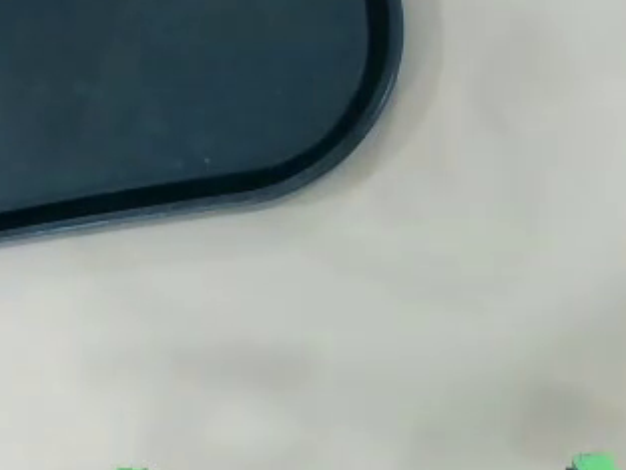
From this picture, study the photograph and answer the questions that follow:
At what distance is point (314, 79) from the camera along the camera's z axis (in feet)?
0.838

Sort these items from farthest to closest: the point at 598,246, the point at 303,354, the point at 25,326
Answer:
the point at 25,326 > the point at 303,354 > the point at 598,246

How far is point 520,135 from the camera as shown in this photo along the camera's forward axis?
235 mm

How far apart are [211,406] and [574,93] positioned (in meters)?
0.169

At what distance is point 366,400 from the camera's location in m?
0.242

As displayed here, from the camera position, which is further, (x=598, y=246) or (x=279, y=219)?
(x=279, y=219)

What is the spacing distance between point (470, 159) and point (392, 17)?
2.22 inches

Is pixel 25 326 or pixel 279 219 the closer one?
pixel 279 219

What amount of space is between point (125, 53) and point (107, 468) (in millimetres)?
164

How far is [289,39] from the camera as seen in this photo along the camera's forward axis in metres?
0.259

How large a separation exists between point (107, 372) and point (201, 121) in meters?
0.102

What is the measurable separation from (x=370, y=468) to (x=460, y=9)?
16.3 centimetres

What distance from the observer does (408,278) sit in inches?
9.51

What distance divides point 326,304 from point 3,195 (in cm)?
14.8

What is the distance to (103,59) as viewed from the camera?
0.282m

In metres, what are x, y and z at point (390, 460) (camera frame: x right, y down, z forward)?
(0.026, 0.076, 0.237)

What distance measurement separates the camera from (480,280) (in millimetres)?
234

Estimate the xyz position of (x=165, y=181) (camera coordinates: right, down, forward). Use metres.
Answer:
(-0.055, -0.020, 0.268)

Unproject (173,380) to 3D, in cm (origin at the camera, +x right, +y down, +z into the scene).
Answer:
(-5.2, 5.3, 26.3)

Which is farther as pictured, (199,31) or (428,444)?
(199,31)

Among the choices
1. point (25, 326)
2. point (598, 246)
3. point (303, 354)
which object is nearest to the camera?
point (598, 246)

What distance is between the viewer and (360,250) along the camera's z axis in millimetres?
247

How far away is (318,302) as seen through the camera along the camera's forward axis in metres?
0.250
